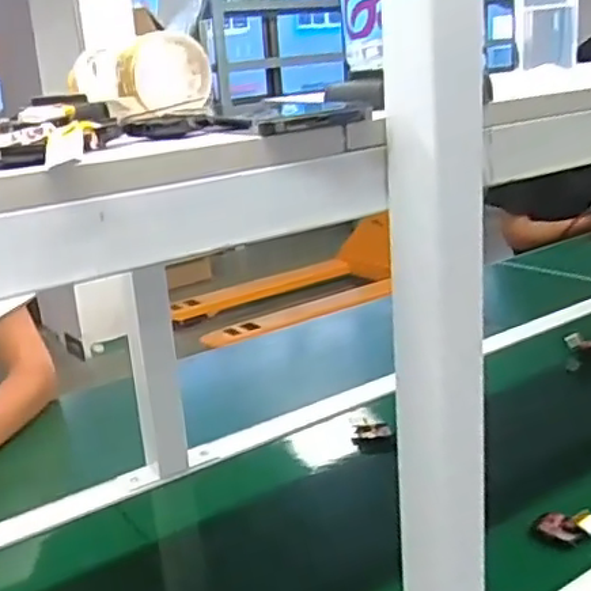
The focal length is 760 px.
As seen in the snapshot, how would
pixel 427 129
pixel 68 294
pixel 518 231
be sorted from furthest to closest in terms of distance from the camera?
1. pixel 68 294
2. pixel 518 231
3. pixel 427 129

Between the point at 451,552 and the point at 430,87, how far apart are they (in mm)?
297

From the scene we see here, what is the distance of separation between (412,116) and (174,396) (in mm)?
505

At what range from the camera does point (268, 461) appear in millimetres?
882

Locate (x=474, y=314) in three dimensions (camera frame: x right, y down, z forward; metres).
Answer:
(0.108, 0.011, 0.466)

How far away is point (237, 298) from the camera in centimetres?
294.8

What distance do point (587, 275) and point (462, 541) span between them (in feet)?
3.439

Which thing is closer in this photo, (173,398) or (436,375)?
(436,375)

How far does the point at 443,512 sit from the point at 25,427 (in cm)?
70.5

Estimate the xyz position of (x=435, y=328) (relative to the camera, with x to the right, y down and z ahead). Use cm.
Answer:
(8.3, 1.9, 45.7)

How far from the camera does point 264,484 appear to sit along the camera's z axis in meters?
0.890

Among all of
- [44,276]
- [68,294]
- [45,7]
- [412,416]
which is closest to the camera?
[44,276]

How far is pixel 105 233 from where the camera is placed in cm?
35.9

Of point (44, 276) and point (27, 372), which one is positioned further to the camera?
point (27, 372)

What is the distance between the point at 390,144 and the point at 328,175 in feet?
0.145

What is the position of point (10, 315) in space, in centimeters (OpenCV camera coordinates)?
(-40.4, 2.9, 105.6)

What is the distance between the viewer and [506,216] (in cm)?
187.2

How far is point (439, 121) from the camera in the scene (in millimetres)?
418

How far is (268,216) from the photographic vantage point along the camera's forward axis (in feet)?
1.368

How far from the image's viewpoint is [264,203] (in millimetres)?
411

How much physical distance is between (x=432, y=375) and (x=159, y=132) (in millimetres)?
217

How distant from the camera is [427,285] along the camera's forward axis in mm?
452

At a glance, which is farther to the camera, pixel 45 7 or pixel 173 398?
pixel 45 7
